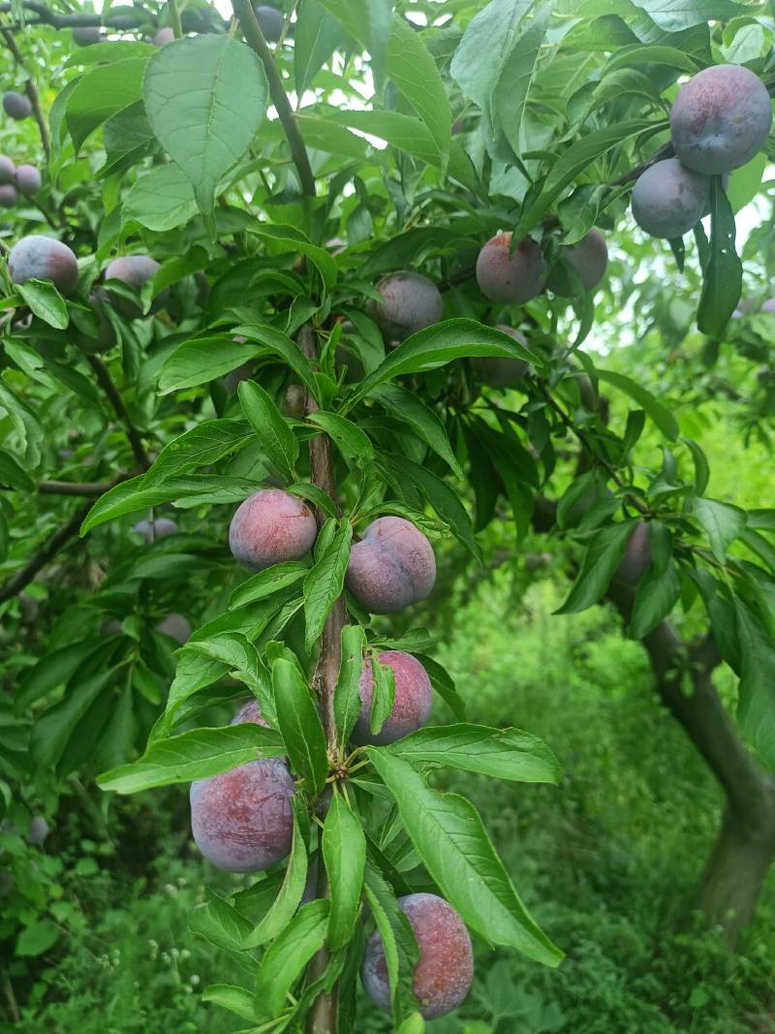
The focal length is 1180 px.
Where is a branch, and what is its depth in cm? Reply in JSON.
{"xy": [325, 682], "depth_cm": 45.9}
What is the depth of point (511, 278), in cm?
60.2
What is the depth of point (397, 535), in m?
0.50
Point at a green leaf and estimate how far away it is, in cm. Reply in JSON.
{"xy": [462, 861], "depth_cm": 38.4}
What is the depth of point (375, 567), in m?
0.49
